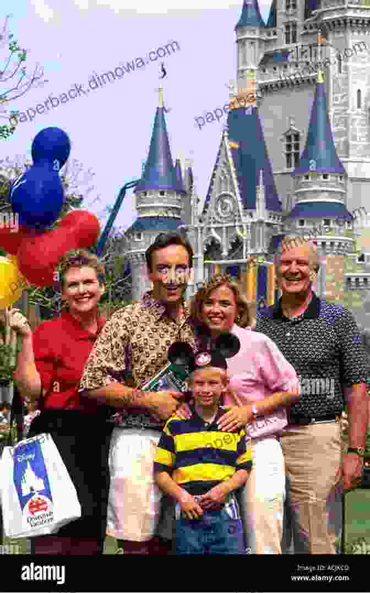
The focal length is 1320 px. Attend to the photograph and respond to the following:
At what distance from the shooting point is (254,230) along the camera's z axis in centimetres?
3978

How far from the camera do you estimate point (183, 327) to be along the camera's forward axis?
4.61 m

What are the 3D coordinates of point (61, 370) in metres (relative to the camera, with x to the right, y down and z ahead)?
(-0.44, 0.26, 4.70)

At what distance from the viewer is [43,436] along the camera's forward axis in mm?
4539

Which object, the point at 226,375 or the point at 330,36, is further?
the point at 330,36

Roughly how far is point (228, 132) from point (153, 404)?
3778cm

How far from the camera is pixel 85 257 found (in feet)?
15.4

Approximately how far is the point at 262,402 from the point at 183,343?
344mm

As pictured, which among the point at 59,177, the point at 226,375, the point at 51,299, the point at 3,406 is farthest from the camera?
the point at 51,299

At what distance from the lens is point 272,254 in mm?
38625

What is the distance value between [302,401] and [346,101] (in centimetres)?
3663

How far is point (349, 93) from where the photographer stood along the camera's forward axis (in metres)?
40.4

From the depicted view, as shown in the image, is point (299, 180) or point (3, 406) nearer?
point (3, 406)

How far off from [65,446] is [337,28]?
121 ft

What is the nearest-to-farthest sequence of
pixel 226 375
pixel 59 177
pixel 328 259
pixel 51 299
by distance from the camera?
pixel 226 375
pixel 59 177
pixel 51 299
pixel 328 259

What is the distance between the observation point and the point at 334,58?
132 ft

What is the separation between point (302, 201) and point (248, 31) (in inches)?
273

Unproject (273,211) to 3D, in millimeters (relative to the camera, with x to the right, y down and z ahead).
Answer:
(2746, -2619, 40750)

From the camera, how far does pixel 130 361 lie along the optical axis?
15.1 feet

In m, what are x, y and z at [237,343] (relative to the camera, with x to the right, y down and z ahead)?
(0.18, 0.16, 4.48)

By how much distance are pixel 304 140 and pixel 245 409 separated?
125 ft

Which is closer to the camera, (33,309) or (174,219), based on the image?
(33,309)

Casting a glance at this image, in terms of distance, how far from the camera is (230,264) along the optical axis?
40.4 meters
